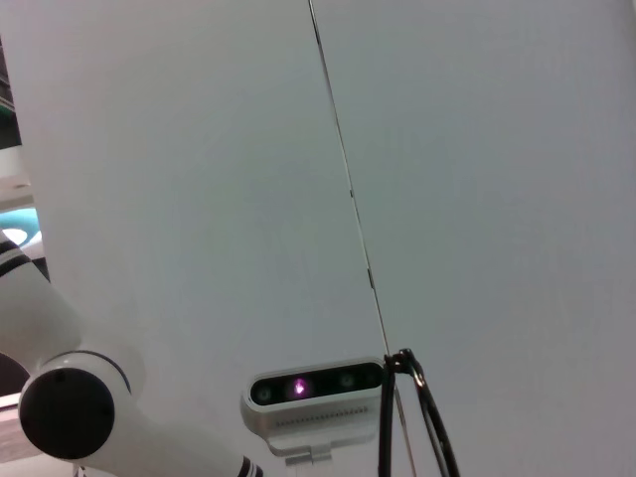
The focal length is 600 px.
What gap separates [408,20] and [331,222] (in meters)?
0.29

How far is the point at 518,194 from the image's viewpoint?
0.80 meters

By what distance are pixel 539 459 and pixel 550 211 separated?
32.5 centimetres

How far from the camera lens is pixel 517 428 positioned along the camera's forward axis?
0.79 m

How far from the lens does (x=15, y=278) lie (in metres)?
0.43

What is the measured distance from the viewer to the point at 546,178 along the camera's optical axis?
80.6cm

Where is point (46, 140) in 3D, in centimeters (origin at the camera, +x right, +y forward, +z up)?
(-35.3, 76.9, 12.6)

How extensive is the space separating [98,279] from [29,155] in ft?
0.59

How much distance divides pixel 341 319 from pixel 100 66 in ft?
1.47

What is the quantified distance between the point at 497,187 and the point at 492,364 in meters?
0.23

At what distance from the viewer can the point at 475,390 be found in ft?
2.59

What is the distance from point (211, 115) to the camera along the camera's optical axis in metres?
0.78

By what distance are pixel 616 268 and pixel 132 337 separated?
637 millimetres

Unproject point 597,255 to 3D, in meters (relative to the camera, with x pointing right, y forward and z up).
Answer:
(0.362, 0.806, -0.021)

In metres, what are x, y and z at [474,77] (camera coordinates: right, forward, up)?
(0.199, 0.803, 0.216)

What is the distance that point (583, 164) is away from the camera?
0.81 metres

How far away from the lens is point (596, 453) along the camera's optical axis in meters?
0.79

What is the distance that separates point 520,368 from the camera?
794 mm
